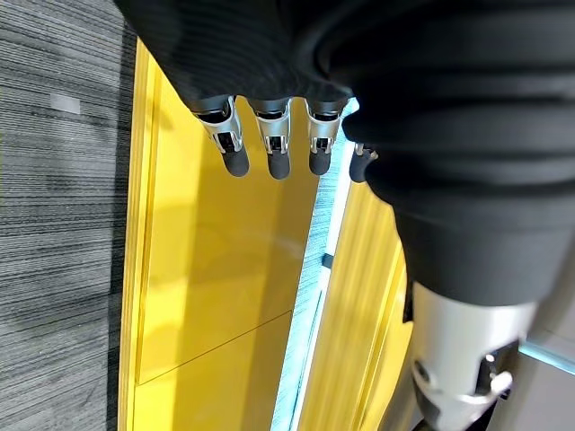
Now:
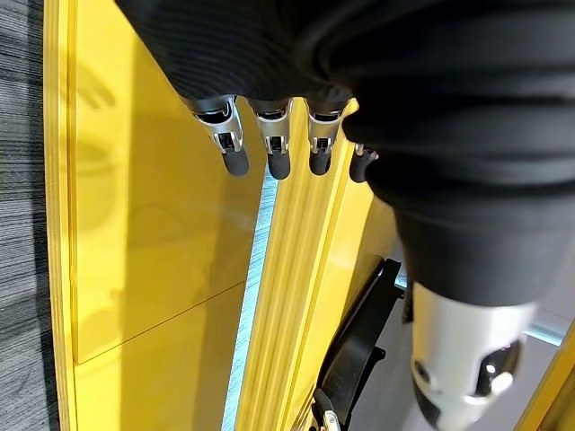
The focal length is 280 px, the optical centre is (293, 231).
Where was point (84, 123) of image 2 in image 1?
[162, 163]
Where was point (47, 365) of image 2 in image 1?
[110, 381]
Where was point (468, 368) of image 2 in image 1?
on the gripper
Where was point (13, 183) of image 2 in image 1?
[99, 213]
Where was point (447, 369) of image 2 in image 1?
on the gripper
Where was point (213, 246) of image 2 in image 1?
[265, 274]
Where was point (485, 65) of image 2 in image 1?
on the gripper
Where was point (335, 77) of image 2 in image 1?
on the gripper
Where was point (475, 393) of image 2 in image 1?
on the gripper
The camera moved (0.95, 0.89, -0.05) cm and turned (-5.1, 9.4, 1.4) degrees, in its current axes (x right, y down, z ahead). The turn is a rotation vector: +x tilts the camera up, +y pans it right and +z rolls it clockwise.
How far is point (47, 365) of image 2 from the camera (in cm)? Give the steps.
Same point in image 1: (110, 381)
Lens distortion: small
Without the rotation = (110, 381) rotated by (5.1, -9.4, -1.4) degrees = (51, 373)
Disparity in y = 373 - 365 = 8 px, too small to triangulate
Estimated depth: about 44.5 cm
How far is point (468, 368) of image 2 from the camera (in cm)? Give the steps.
Same point in image 1: it moves with the camera, so can't triangulate
Estimated depth: about 6.6 cm
